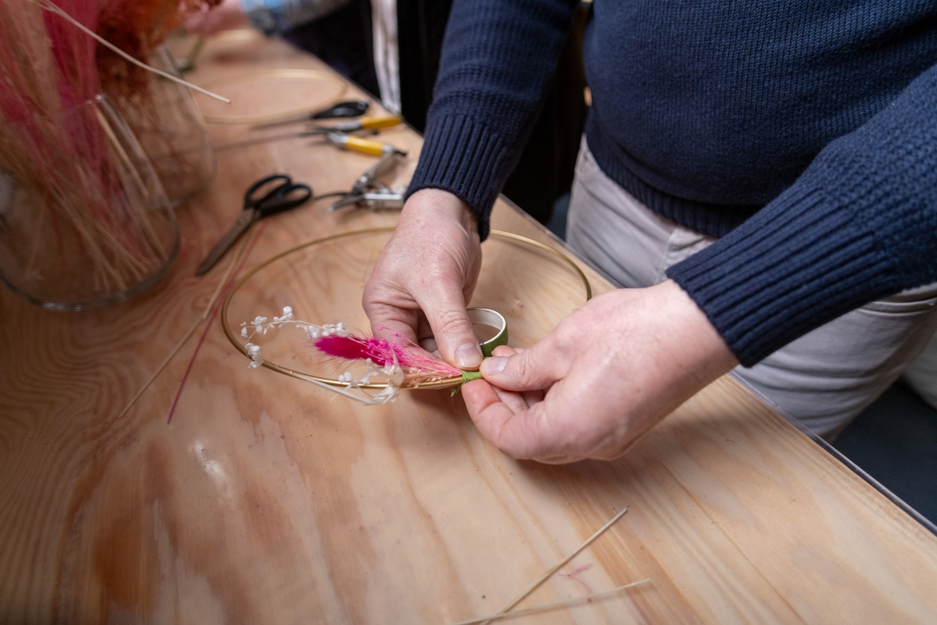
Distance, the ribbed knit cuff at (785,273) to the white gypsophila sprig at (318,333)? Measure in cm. ~33.2 cm
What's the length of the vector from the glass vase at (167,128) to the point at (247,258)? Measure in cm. ~18.3 cm
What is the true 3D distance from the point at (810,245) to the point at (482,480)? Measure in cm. ~25.4 cm
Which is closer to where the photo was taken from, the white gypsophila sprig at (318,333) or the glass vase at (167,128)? the white gypsophila sprig
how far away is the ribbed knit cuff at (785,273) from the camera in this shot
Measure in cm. ~37.6 cm
